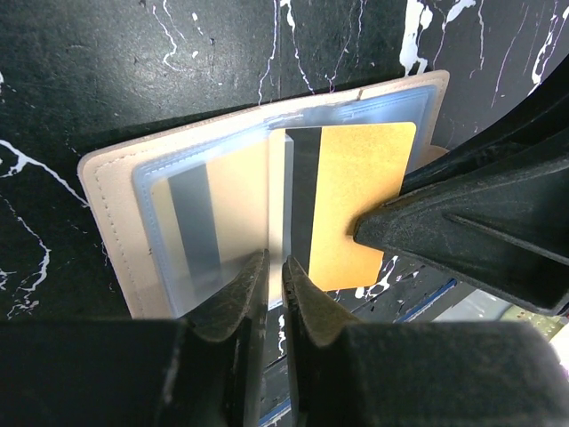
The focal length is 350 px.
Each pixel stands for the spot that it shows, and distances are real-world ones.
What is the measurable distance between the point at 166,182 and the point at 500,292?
0.13m

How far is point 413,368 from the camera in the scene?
0.102 feet

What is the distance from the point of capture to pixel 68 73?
8.1 centimetres

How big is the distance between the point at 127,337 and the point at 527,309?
0.15 m

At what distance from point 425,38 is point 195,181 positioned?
115 mm

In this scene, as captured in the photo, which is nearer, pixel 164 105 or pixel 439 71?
pixel 164 105

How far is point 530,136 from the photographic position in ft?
0.44

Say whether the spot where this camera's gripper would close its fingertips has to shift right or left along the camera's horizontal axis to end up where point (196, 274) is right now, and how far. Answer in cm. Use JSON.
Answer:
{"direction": "left", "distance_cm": 2.8}

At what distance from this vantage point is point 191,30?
0.09m

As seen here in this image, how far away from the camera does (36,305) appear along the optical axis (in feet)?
0.35

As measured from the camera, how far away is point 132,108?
0.307 ft

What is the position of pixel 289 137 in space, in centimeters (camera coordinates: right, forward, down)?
(0.4, 12.1, -2.7)

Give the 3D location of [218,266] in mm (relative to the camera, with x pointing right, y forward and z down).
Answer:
(-23, 134, 19)

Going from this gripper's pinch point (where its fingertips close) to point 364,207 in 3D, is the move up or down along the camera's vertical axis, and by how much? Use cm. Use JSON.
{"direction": "up", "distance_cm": 2.2}

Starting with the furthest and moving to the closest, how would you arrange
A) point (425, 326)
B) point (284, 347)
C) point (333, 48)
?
point (284, 347) > point (333, 48) > point (425, 326)

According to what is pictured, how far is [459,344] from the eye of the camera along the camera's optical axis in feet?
0.11

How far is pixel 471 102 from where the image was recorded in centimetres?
19.5

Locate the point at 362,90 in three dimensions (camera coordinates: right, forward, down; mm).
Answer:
(32, 133, -48)

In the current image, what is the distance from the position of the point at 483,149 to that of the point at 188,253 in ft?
0.40

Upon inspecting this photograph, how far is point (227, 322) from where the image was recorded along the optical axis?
76 millimetres

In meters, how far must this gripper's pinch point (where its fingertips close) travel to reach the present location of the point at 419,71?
0.11

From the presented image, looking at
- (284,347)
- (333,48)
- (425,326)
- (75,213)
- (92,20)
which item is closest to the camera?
(425,326)

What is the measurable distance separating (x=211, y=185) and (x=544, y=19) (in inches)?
8.45

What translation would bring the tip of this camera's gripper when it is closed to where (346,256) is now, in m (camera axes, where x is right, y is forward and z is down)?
(0.033, 0.011, 0.000)

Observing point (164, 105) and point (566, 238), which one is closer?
point (164, 105)

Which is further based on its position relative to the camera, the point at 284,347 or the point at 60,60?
the point at 284,347

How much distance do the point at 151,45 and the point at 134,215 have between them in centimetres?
4.7
